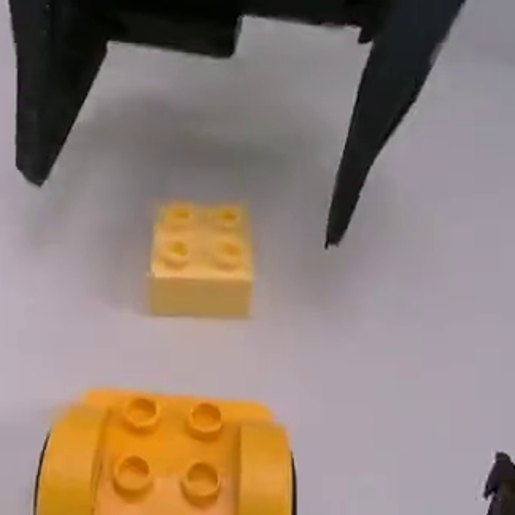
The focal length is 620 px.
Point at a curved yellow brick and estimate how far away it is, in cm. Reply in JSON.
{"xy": [69, 474], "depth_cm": 13.7}
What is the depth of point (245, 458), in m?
0.140
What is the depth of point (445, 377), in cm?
19.3
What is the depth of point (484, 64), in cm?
32.7
